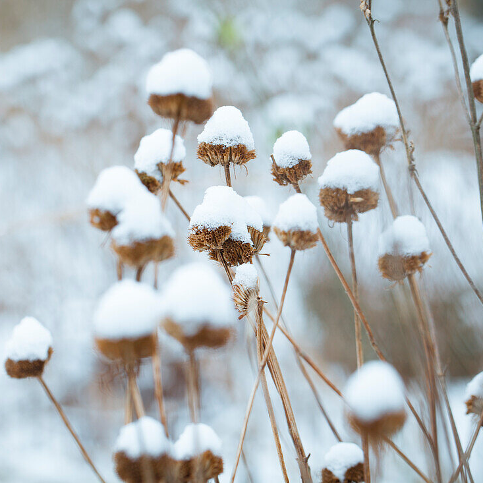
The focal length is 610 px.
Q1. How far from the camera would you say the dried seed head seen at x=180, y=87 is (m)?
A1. It's 0.267 m away.

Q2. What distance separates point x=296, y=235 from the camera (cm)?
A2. Around 31.2 cm.

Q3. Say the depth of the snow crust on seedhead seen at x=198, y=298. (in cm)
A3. 21.5 cm from the camera.

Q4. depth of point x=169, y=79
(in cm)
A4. Point x=169, y=79 sits about 26.9 cm away.

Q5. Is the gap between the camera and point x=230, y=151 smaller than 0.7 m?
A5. yes

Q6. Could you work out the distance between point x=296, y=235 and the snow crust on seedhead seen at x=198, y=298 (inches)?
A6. About 4.4 in apart.

